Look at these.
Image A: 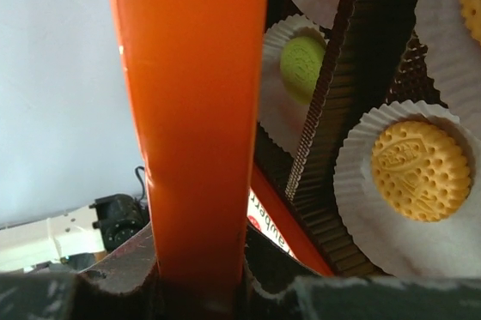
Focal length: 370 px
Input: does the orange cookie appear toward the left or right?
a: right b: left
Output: a
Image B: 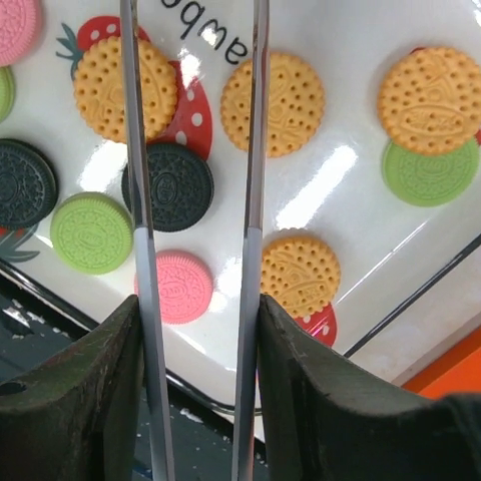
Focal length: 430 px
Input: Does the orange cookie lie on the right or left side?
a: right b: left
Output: a
